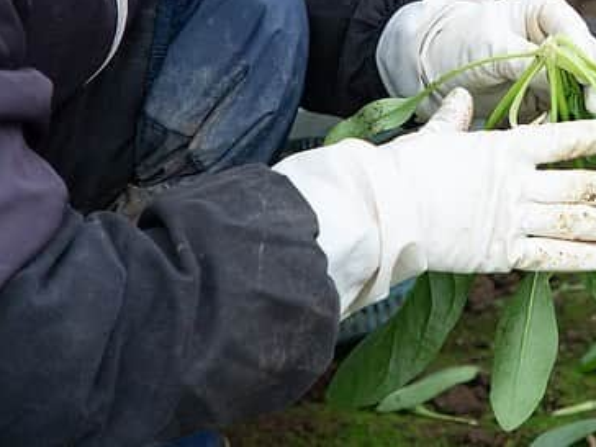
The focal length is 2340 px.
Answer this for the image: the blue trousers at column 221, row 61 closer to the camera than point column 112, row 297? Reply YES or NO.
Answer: NO
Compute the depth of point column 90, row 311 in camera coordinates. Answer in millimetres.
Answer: I'd say 1334 millimetres.
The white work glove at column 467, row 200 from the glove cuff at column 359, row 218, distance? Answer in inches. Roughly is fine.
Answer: approx 3 inches
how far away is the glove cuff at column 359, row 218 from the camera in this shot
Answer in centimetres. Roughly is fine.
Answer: It's 143 centimetres away.
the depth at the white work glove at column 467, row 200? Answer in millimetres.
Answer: 1454 millimetres from the camera.
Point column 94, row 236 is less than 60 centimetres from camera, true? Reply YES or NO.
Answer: NO
